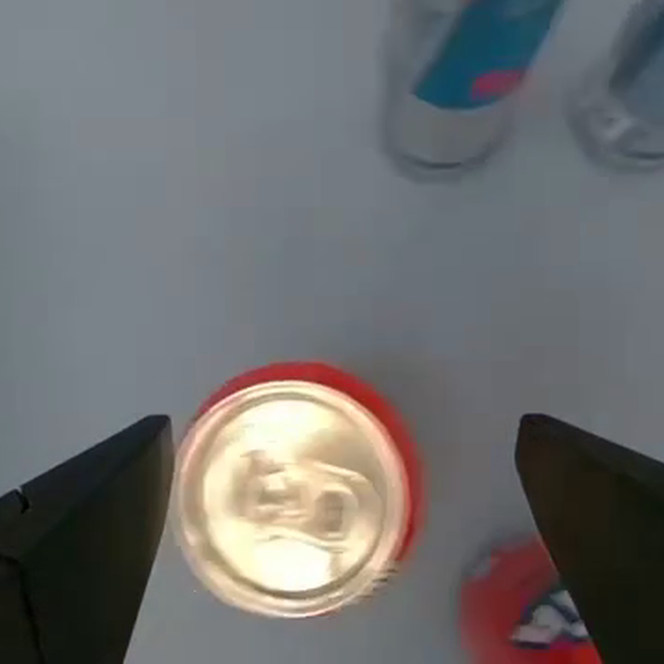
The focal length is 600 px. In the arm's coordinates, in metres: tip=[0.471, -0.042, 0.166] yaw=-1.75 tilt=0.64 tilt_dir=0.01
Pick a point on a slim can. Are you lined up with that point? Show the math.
Slim can: at (297, 498)
Where the gripper would land if it went straight down: (351, 454)
Error right in the picture ≈ -0.013 m
Error up in the picture ≈ -0.009 m
Picture right, in the arm's axes = (cos(yaw), sin(yaw)) = (cos(-1.75), sin(-1.75)) = (-0.178, -0.984)
Picture up, in the arm's axes = (-sin(yaw), cos(yaw)) = (0.984, -0.178)
Move = error right · picture right + error up · picture up = -0.013 · (-0.178, -0.984) + (-0.009) · (0.984, -0.178) = (-0.007, 0.014) m
Goal = tip + move = (0.471, -0.042) + (-0.007, 0.014) = (0.464, -0.028) m
Length of the move = √((-0.007)² + 0.014²) = 0.016 m
Lined up (within 0.02 m)? 0.016 < 0.02, so yes
